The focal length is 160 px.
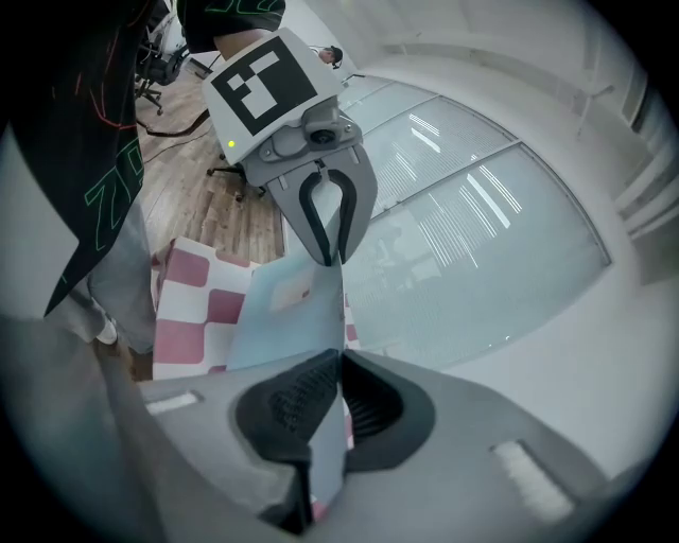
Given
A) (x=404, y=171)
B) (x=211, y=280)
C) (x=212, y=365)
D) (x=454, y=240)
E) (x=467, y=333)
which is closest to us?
(x=212, y=365)

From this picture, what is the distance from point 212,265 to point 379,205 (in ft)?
3.827

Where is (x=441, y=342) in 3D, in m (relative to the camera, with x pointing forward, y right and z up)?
(0.743, 0.550, -0.385)

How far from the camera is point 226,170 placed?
119.7 cm

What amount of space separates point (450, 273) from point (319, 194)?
1.421 m

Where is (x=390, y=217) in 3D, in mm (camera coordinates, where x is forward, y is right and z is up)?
(1091, 363, 383)

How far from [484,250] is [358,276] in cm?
80.9

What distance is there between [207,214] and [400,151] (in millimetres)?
1702

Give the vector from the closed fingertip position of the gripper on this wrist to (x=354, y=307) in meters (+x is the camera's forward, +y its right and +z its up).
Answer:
(0.964, 0.105, -0.191)

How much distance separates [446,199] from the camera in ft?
2.944

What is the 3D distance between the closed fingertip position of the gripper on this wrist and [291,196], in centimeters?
12.5

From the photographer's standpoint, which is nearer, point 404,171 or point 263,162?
point 263,162

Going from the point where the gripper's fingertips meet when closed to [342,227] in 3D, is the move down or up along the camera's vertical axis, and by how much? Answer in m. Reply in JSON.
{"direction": "up", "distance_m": 0.095}

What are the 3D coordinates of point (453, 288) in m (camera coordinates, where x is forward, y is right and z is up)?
(0.778, 0.626, -0.099)

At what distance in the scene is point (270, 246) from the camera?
1.490 m

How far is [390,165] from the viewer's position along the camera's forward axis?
119.1 cm

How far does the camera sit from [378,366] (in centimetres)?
8.2

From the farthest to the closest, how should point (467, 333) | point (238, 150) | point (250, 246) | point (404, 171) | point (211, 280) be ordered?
point (250, 246) → point (404, 171) → point (467, 333) → point (211, 280) → point (238, 150)

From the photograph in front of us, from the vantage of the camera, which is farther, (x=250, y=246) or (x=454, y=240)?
(x=250, y=246)

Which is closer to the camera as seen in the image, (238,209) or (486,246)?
(486,246)

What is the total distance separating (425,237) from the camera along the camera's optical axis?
0.927m

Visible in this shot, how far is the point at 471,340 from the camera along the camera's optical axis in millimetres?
659

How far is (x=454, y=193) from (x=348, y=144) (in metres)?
1.150

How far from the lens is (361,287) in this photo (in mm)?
1085

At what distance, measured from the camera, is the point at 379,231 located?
1119mm

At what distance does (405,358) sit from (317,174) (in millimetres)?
986

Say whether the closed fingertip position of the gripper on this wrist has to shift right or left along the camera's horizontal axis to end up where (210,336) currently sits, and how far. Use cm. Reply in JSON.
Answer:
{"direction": "left", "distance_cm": 20.5}
